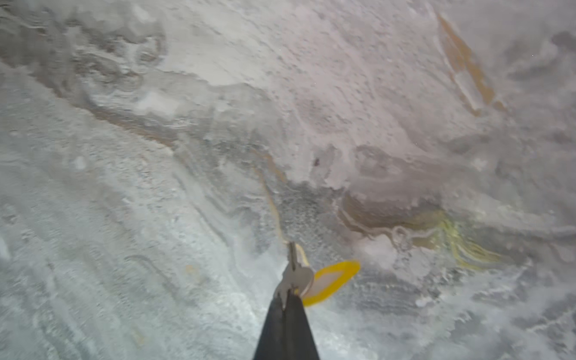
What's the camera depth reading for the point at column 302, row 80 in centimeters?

Roughly 16 cm

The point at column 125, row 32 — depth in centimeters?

Roughly 20 cm

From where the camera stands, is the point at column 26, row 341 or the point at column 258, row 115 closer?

The point at column 258, row 115

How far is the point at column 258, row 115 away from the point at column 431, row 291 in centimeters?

Roughly 13 cm

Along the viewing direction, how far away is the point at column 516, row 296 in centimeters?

Roughly 14 cm

